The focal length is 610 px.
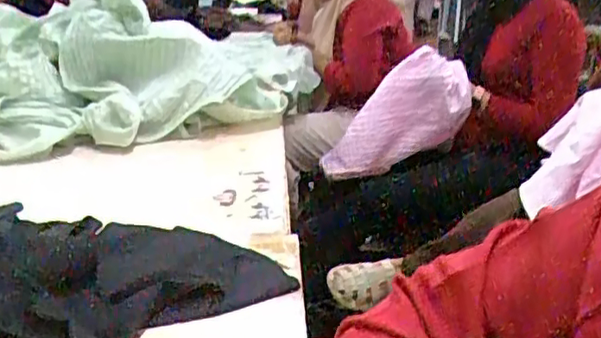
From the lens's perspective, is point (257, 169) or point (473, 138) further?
point (473, 138)

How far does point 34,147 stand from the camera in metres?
0.950

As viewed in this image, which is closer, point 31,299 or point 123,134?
point 31,299

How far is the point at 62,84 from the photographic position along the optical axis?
1056 millimetres

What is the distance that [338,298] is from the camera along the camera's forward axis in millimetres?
1303

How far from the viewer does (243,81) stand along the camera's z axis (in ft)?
3.825

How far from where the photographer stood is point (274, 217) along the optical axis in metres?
0.773

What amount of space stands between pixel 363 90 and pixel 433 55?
0.642 meters

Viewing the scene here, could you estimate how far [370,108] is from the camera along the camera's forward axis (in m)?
1.387

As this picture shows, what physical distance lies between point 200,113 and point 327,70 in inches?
31.48

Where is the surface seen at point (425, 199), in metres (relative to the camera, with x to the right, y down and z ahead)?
(0.356, 0.088, 1.750)

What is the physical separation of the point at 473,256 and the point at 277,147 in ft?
2.361

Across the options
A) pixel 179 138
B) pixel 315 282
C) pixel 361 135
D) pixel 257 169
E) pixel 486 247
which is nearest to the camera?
pixel 486 247

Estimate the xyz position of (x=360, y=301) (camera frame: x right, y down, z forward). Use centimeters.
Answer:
(12.9, 28.6, 132.2)

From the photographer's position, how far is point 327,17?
194.2 cm

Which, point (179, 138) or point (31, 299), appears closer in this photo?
point (31, 299)

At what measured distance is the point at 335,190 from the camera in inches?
62.11

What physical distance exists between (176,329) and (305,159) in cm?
115.7

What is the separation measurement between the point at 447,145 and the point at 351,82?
49.6cm

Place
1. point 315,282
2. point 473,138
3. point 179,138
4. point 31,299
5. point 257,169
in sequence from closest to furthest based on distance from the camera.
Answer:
point 31,299 → point 257,169 → point 179,138 → point 473,138 → point 315,282

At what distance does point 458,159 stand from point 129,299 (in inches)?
48.92

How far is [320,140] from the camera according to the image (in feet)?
5.673

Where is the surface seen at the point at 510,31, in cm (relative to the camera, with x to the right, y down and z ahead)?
(52.7, -34.6, 153.7)
